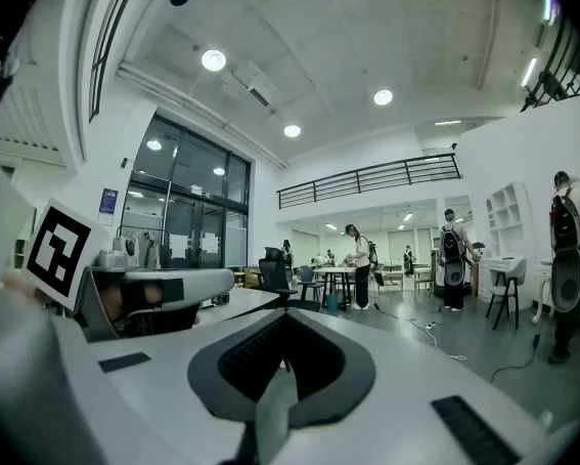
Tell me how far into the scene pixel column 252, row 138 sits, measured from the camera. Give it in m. 4.39m
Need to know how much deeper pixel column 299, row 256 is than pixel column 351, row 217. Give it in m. 1.69m
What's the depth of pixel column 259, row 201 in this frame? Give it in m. 4.99m
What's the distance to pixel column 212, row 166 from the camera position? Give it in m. 4.07m
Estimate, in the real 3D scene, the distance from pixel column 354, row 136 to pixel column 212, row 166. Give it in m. 4.61m
